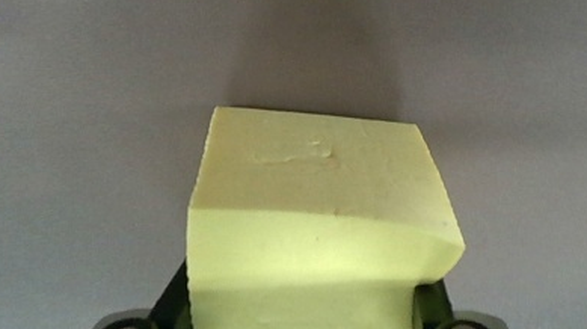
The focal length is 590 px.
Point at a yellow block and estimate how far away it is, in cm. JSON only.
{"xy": [320, 215], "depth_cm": 12.0}
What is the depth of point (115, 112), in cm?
17.8
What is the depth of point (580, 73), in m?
0.19
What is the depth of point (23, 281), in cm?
19.6
